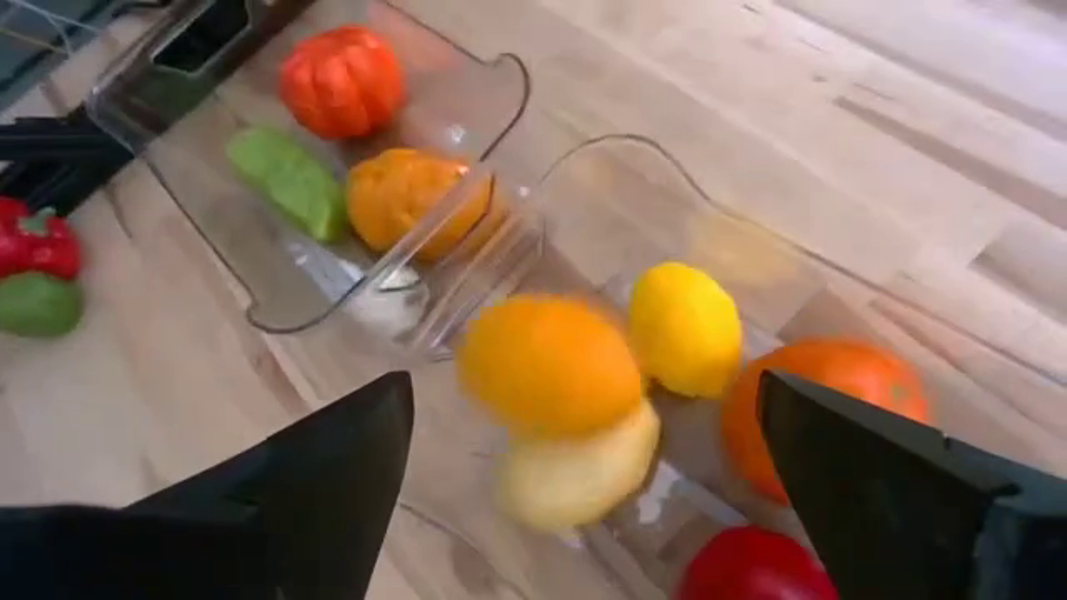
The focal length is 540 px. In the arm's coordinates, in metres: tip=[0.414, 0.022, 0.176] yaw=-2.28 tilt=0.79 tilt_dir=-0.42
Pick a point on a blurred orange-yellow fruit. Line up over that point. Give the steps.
Blurred orange-yellow fruit: pixel (554, 365)
Spot straight below the gripper: (664, 471)
Gap right in the picture: about -0.028 m
Gap up in the picture: about 0.028 m
Picture right, in the arm's axes = (cos(yaw), sin(yaw)) = (cos(-2.28), sin(-2.28)) = (-0.651, -0.759)
Picture up, in the arm's axes = (-sin(yaw), cos(yaw)) = (0.759, -0.651)
Move = gap right * picture right + gap up * picture up = -0.028 * (-0.651, -0.759) + 0.028 * (0.759, -0.651) = (0.039, 0.003) m
New position = tip + move = (0.414, 0.022) + (0.039, 0.003) = (0.453, 0.025) m
Length of the move = sqrt(0.039^2 + 0.003^2) = 0.039 m
Lined up already (within 0.02 m)? 0.039 >= 0.02, so no
